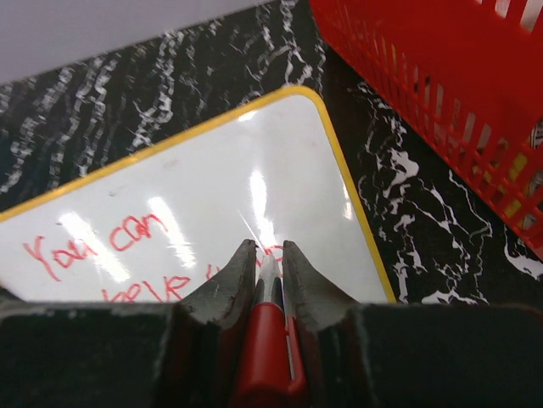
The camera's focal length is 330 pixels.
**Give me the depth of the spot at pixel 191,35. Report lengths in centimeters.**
56.7

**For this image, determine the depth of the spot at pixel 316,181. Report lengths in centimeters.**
23.9

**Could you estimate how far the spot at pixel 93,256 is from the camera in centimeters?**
26.4

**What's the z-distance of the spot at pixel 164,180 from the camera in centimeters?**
24.7

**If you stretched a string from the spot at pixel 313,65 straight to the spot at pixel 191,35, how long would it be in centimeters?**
25.2

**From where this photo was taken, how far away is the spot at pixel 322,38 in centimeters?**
46.4

